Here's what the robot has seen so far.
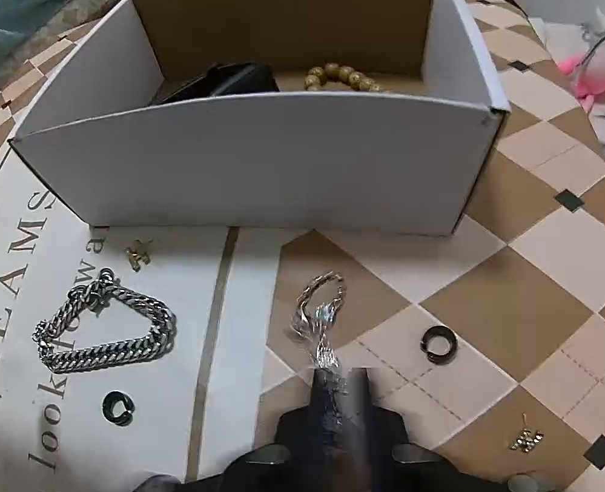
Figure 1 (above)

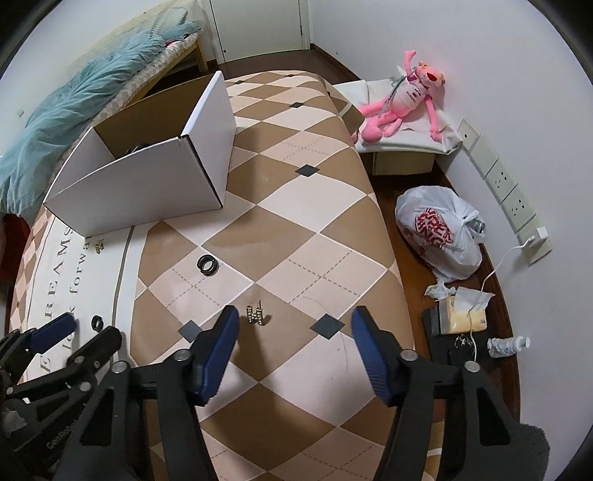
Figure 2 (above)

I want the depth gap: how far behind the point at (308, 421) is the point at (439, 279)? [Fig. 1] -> by 42 mm
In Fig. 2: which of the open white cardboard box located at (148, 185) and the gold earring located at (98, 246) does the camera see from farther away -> The farther one is the gold earring.
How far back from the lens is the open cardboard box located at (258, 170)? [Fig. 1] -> Estimated at 126 mm.
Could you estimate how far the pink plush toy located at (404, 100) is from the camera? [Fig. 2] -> 548 mm or so.
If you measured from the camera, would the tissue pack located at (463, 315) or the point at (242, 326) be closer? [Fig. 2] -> The point at (242, 326), I think.
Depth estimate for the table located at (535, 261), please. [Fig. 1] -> It's 138 mm away.
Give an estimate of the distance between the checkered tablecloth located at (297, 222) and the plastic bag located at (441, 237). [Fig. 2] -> Straight line: 437 mm.
